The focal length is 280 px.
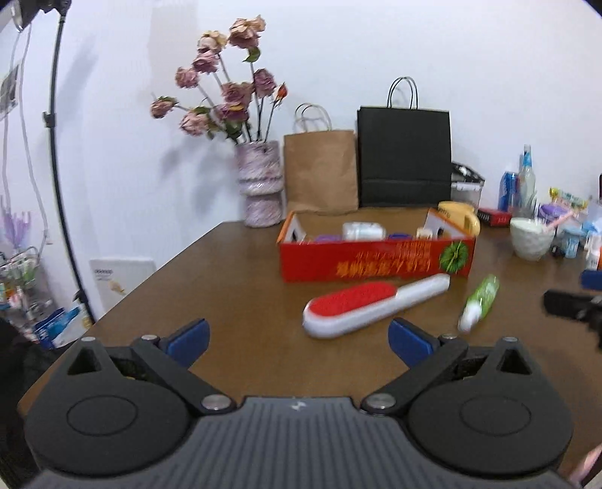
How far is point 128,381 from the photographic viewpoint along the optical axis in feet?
0.19

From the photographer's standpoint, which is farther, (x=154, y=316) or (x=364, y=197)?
(x=364, y=197)

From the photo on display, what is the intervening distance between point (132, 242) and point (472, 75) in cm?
139.0

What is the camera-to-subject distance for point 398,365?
0.851ft

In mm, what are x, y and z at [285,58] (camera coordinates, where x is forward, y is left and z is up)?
(713, 43, 588)

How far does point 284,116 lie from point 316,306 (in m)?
0.66

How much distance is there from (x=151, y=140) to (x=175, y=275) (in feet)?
2.10

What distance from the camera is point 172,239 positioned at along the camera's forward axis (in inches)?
38.42

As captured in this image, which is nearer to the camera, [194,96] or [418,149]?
[418,149]

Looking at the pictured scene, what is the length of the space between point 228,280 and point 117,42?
111.1 centimetres

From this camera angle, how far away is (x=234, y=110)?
1.972 feet

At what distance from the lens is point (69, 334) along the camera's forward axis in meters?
1.09

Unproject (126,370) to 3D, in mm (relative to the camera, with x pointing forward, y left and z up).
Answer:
(78, 61, -42)

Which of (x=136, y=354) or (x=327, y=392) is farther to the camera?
(x=327, y=392)

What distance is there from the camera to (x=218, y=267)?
527 mm

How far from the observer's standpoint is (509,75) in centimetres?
60.4

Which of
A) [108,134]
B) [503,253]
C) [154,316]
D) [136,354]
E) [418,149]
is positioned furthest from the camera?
[108,134]

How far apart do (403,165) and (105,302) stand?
1.41 m

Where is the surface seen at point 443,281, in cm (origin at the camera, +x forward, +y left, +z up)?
(38.1, -21.6, -4.6)

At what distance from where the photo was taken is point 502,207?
75.1cm

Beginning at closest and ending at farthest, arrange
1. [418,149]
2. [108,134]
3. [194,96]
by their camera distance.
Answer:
1. [418,149]
2. [194,96]
3. [108,134]

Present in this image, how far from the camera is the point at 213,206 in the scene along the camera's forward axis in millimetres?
910

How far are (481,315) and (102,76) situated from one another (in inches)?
54.80
